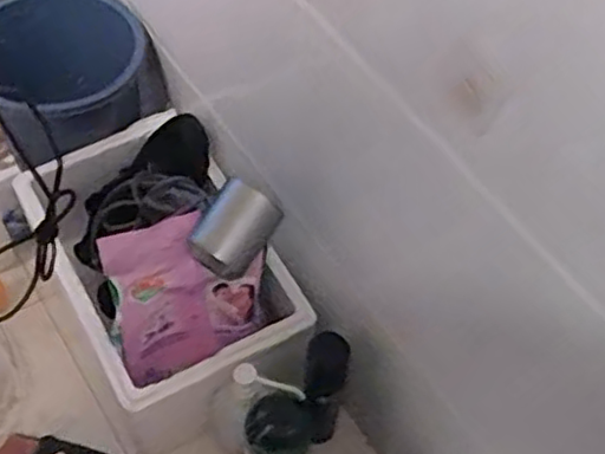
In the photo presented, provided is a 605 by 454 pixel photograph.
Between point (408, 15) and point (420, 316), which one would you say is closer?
point (408, 15)

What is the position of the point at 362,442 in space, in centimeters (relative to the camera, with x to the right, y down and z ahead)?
(8.2, 29.9, 103.7)

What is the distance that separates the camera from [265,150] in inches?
39.09

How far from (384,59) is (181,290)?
1.309ft

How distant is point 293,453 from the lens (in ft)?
2.832

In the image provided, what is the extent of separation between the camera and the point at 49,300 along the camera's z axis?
115.4 centimetres

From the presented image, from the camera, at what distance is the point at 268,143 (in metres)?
0.986

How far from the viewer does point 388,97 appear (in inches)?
27.10

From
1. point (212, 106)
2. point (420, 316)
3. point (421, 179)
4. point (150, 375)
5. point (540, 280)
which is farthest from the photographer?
point (212, 106)

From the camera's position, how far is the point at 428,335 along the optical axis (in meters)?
0.827

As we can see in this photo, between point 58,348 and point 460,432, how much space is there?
2.007ft

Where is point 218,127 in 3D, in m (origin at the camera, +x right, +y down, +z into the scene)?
(-0.121, -0.140, 1.092)

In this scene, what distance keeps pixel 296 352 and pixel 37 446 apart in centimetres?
36.5

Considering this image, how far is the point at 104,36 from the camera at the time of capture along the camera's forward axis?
46.44 inches

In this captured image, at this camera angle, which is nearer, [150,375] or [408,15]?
[408,15]

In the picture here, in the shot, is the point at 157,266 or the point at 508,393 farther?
the point at 157,266

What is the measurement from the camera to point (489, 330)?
733mm

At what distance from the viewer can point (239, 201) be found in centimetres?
87.2

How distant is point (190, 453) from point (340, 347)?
0.277 meters

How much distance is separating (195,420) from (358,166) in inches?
16.69

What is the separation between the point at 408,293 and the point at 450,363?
0.089 m

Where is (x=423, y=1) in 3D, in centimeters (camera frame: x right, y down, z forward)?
(9.9, -18.4, 64.2)

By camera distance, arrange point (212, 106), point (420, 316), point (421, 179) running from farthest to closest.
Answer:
point (212, 106)
point (420, 316)
point (421, 179)
